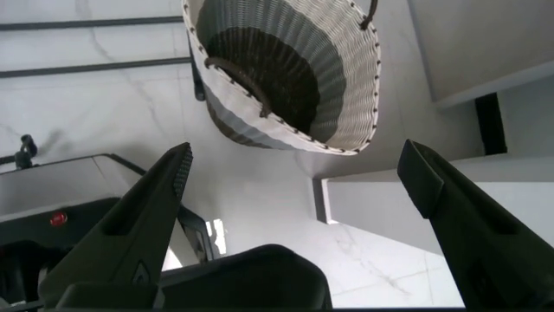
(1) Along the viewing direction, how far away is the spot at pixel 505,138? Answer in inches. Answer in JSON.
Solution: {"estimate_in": 42.1}
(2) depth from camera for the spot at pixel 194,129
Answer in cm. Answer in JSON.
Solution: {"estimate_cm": 92.7}
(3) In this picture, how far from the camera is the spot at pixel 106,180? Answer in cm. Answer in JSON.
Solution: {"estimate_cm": 63.4}
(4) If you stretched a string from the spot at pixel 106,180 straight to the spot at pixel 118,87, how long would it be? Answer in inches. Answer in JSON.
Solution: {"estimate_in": 15.4}
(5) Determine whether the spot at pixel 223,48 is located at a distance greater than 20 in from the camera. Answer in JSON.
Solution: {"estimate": true}
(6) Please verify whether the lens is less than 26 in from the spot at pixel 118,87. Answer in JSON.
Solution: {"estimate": false}
